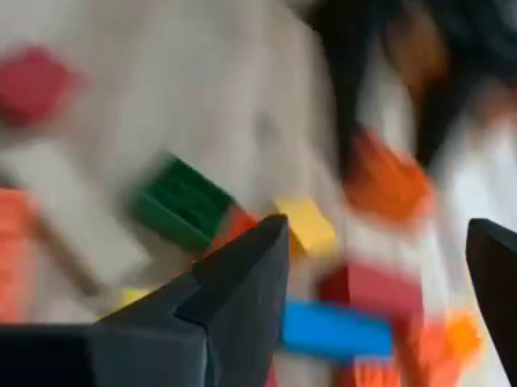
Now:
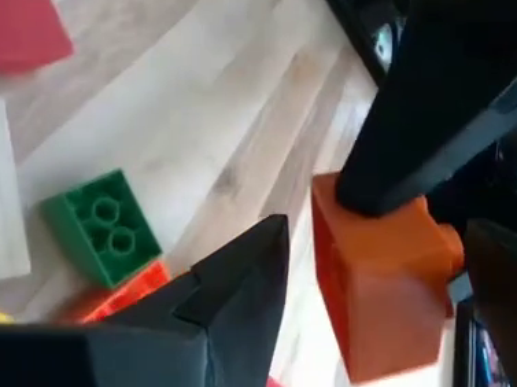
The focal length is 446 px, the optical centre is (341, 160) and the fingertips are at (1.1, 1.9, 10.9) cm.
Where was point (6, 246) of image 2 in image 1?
[119, 247]
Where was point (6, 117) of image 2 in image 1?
[65, 153]
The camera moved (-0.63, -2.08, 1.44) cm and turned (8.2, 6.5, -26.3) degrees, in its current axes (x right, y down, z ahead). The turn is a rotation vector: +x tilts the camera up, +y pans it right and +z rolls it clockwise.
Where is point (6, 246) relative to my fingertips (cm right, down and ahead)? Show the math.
In image 1: (119, 247)
Lens distortion: small
Without the rotation = (119, 247) rotated by (-8.2, -6.5, 26.3) degrees = (15, 190)
Disparity in y = 190 - 246 = -56 px
Pixels from centre = 190 - 160 = 30 px
Depth = (focal length · move down - pixels from centre · move ahead) / disparity = (446 · (-2.08) - 30 · 1.44) / (-56) = (-927.68 - 43.2) / (-56) = -970.88 / (-56) = 17.3 cm
Right of the camera ≈ -13.2 cm
Down from the camera ≈ 3.4 cm
Offset = (right, down, depth) - fingertips = (-13.2, 3.4, 17.3) - (1.1, 1.9, 10.9) = (-14.3, 1.5, 6.4) cm
Would the fingertips close on that exact spot? no
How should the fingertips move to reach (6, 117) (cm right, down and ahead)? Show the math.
In image 1: (65, 153)
Lens distortion: small
Without the rotation = (65, 153) rotated by (-8.2, -6.5, 26.3) degrees = (15, 75)
Disparity in y = 75 - 117 = -42 px
Pixels from centre = 75 - 160 = -85 px
Depth = (focal length · move down - pixels from centre · move ahead) / disparity = (446 · (-2.08) - (-85) · 1.44) / (-42) = (-927.68 - (-122.4)) / (-42) = -805.28 / (-42) = 19.2 cm
Right of the camera ≈ -14.7 cm
Down from the camera ≈ -1.9 cm
Offset = (right, down, depth) - fingertips = (-14.7, -1.9, 19.2) - (1.1, 1.9, 10.9) = (-15.8, -3.8, 8.3) cm
Would the fingertips close on that exact spot? no
